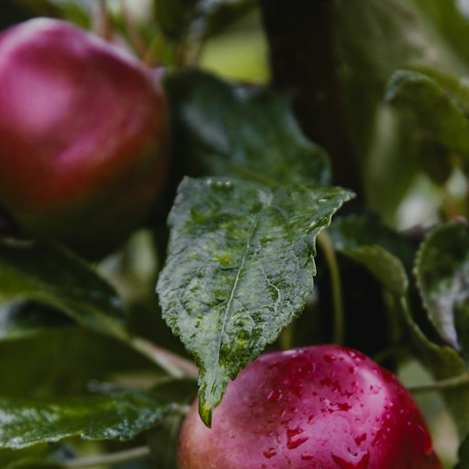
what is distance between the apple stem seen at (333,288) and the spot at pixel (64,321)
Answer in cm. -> 7.7
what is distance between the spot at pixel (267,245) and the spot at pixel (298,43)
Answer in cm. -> 9.8
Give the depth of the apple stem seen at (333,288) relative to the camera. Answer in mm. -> 441
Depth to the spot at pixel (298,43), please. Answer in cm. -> 47.8
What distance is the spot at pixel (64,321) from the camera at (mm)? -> 471
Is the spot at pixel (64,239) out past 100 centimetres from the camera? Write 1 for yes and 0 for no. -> 0
